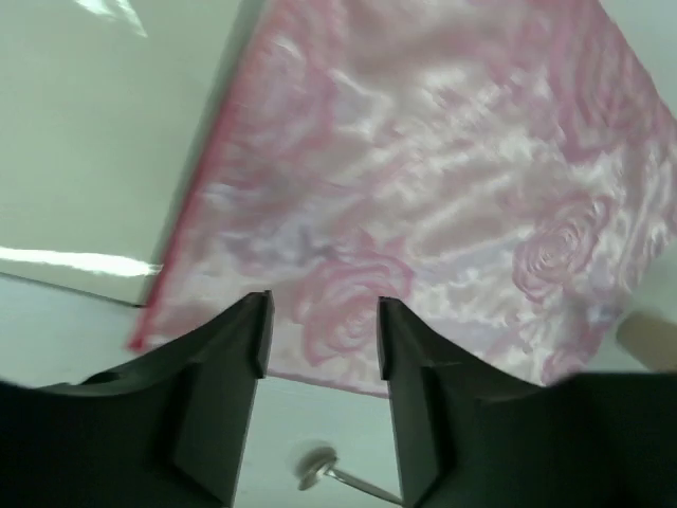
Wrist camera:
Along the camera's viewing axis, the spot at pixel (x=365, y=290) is 35.6 cm out.
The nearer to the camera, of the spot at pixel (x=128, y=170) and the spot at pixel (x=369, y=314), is the spot at pixel (x=128, y=170).
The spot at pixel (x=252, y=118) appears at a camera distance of 26.5 cm.
